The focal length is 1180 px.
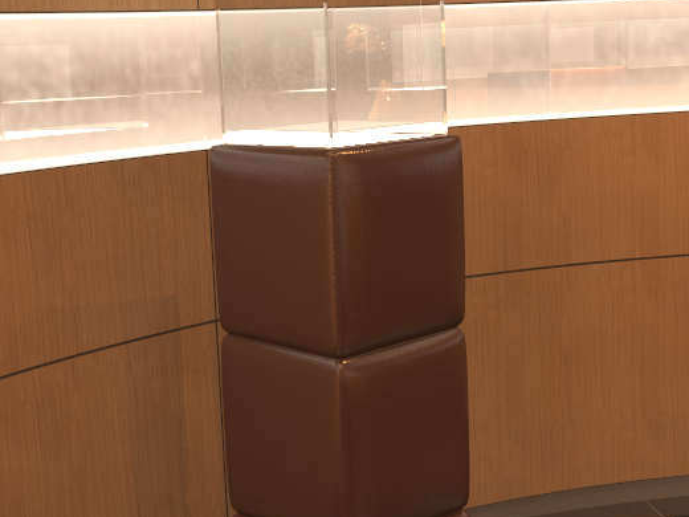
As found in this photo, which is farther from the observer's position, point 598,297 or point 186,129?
point 598,297

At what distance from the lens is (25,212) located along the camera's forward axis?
9.82 ft

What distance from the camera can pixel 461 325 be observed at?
13.4 ft

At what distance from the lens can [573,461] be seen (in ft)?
14.2

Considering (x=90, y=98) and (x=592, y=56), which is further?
(x=592, y=56)

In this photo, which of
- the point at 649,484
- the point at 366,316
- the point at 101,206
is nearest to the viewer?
the point at 366,316

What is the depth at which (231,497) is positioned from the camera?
3.10 m

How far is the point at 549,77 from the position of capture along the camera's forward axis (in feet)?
13.3

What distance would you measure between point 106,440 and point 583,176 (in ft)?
6.29

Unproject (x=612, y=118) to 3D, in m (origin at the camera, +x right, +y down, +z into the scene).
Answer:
(0.93, -0.49, 4.16)

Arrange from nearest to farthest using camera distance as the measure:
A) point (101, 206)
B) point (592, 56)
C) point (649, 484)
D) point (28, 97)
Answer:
point (28, 97) < point (101, 206) < point (592, 56) < point (649, 484)

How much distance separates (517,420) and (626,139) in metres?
1.06

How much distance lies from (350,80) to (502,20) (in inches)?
56.6

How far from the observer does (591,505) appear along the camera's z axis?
4.44m

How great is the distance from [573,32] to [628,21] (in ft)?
0.69

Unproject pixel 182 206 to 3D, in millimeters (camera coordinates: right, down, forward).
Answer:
(-472, -152, 3396)

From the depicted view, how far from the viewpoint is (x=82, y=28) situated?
3.09m

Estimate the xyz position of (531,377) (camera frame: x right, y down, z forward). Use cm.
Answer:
(66, 42, 422)

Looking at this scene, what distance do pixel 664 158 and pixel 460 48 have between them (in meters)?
0.88

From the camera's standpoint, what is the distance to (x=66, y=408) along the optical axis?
315cm

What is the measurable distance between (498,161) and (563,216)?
328 millimetres

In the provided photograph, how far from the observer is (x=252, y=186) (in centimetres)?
282

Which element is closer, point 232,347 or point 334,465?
point 334,465
